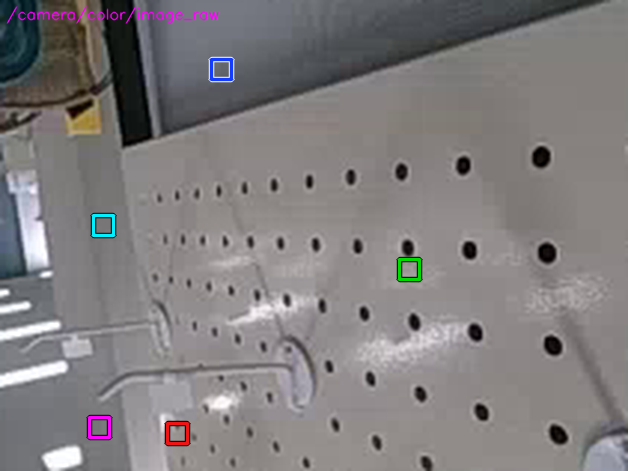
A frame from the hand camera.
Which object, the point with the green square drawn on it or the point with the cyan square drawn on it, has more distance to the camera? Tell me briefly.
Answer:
The point with the cyan square drawn on it sits farther back.
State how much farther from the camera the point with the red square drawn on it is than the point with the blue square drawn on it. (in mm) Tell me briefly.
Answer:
The point with the red square drawn on it sits 74 mm further back.
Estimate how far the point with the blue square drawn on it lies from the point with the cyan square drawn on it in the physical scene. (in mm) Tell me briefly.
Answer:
Around 2043 mm, point to point.
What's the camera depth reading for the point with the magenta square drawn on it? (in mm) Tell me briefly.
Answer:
Maybe 2395 mm.
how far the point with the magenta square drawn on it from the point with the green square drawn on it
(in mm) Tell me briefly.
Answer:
Looks like 2423 mm.
